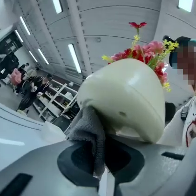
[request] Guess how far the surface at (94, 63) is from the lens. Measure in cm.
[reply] about 262.3 cm
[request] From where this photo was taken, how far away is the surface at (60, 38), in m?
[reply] about 2.273 m
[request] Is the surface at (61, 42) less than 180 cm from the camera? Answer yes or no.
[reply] no
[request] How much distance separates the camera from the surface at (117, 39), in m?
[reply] about 1.477 m
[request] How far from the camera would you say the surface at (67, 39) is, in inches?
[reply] about 85.9 in
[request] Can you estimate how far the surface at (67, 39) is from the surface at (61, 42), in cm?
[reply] about 47.4 cm
